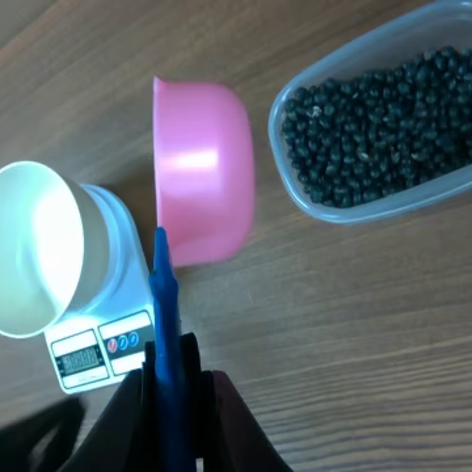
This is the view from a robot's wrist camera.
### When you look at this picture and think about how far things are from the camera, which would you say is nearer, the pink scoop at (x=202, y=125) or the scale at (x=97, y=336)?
The pink scoop.

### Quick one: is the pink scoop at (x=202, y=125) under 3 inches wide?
Yes.

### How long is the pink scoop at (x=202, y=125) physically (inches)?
2.5 inches.

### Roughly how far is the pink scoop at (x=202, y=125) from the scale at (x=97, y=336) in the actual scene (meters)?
0.357 meters.

